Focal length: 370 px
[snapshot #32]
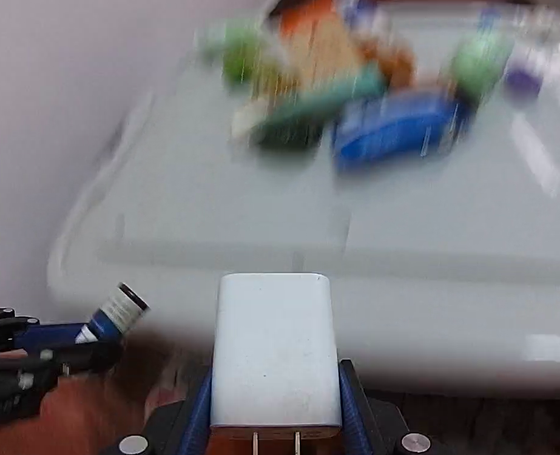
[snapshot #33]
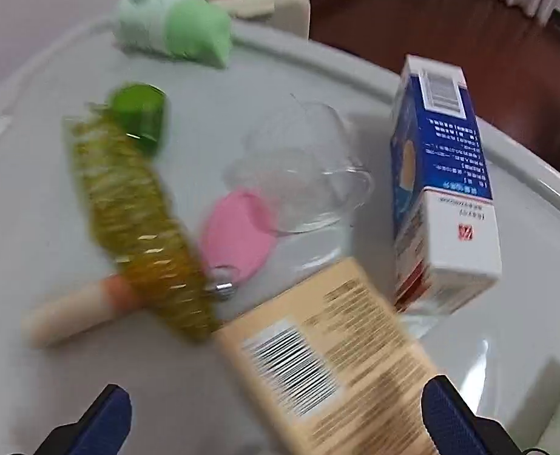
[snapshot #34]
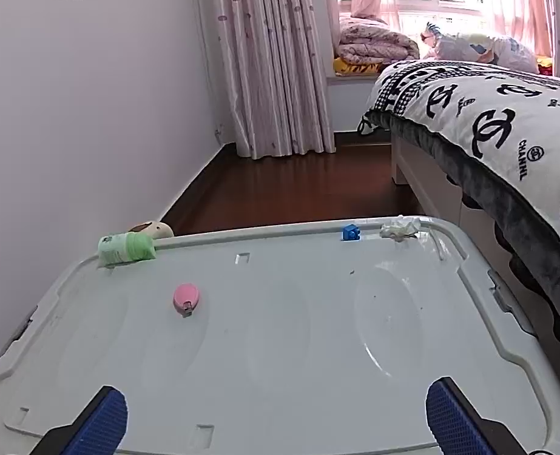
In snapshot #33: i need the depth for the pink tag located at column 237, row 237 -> Roughly 164 mm from the viewpoint.
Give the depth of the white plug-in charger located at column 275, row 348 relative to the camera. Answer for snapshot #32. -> 106 mm.
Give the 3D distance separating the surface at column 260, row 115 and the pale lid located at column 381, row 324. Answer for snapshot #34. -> roughly 1912 mm
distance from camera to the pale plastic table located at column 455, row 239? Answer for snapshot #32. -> The camera is 234 mm from the pale plastic table located at column 455, row 239.
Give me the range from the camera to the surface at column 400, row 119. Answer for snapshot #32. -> 271 mm.
